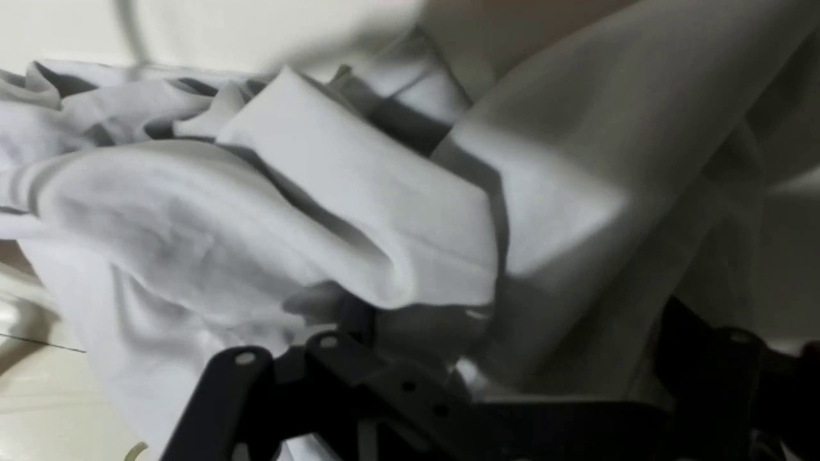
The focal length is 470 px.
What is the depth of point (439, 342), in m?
0.133
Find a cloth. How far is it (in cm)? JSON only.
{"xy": [220, 196], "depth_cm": 13.3}
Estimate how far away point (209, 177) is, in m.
0.133
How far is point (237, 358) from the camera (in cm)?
10.5
